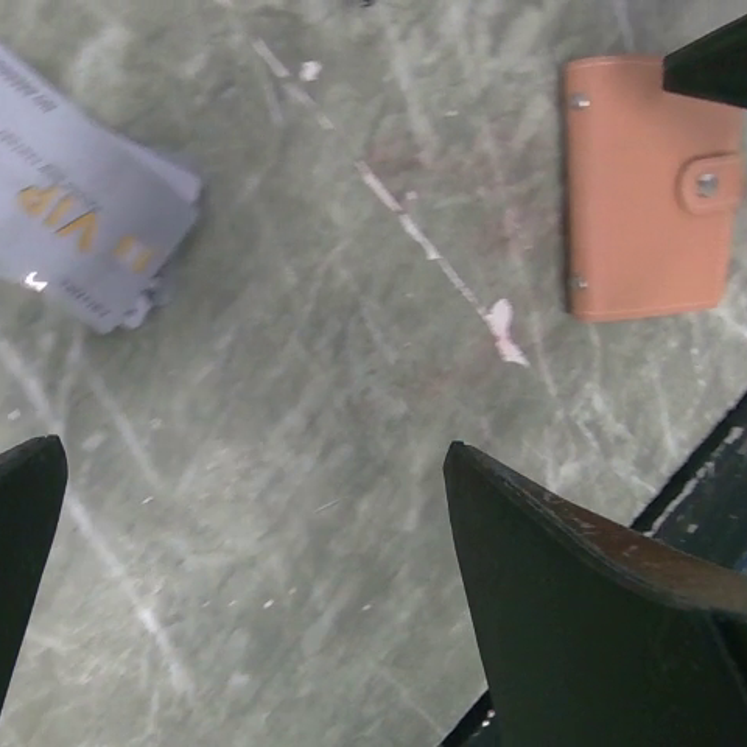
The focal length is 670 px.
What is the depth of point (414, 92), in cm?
26.0
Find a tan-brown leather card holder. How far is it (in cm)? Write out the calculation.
Location: (654, 164)
Edges: (652, 59), (657, 315)
Apparent span = sqrt((657 - 652)**2 + (315 - 59)**2) = 256 px
Actual span ~ 10.4 cm
Depth = focal length * actual span / apparent span = 670 * 10.4 / 256 = 27.2 cm
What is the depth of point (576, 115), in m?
0.266
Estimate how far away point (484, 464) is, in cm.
12.7
